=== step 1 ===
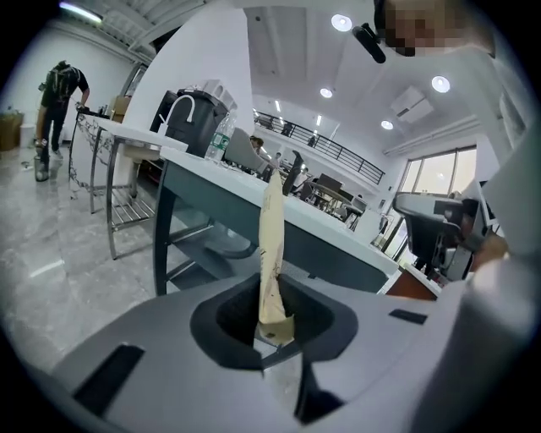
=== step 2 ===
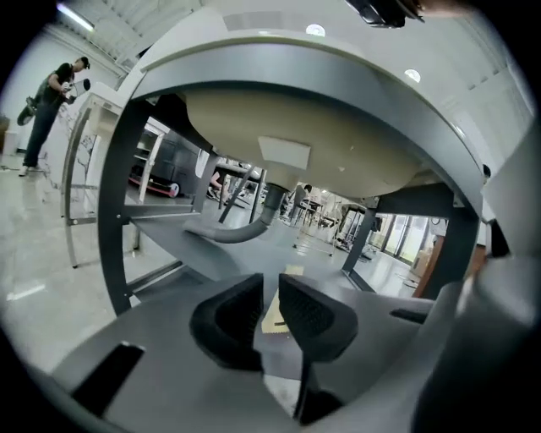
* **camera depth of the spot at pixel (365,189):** 21.5 cm.
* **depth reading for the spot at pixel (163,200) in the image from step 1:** 33.3 cm.
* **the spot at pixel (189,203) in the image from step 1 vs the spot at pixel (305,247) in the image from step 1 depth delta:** 4.5 cm.
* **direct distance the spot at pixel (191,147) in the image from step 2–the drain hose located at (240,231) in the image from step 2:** 116.4 cm.
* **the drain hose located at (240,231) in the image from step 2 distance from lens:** 28.1 cm.
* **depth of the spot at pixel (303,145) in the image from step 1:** 533.2 cm.
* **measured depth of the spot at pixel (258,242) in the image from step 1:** 26.7 cm.
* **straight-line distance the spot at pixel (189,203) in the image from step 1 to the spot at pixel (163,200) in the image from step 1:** 13.8 cm.
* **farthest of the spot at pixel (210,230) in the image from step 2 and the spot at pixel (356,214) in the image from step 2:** The spot at pixel (356,214) in the image from step 2.
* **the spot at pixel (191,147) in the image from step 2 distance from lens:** 99.1 cm.
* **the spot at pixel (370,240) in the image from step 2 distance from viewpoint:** 474.1 cm.
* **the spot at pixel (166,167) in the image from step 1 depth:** 28.8 cm.
